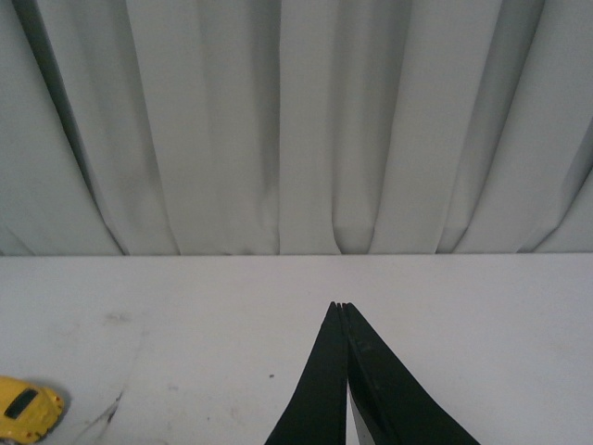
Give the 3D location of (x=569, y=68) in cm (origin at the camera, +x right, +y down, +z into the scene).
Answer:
(26.8, -15.6, 35.9)

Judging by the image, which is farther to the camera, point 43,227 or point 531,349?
point 43,227

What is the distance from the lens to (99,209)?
0.493 metres

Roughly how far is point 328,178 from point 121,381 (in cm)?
30.9

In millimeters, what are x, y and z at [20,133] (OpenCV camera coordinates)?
(-311, -105, 411)

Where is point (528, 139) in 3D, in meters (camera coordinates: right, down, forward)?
(0.257, -0.097, 0.406)

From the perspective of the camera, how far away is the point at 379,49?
0.370 metres

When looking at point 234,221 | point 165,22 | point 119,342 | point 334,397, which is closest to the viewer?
point 334,397

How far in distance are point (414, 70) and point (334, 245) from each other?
247mm

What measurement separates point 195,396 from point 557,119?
469 millimetres

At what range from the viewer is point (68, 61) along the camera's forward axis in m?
0.363

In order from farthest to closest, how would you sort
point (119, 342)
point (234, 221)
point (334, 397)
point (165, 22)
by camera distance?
1. point (234, 221)
2. point (119, 342)
3. point (165, 22)
4. point (334, 397)

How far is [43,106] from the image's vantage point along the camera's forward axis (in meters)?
0.395

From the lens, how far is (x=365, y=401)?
0.072 m

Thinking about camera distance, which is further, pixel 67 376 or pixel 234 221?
pixel 234 221

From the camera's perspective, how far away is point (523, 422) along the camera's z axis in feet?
1.077

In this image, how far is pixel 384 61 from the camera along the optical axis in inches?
14.85

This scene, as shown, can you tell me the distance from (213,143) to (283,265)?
0.655 feet

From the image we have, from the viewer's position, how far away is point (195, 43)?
13.70 inches

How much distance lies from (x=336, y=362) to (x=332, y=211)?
410mm

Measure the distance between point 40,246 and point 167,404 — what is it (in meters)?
0.340

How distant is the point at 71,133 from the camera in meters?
0.436

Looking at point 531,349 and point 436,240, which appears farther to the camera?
point 436,240
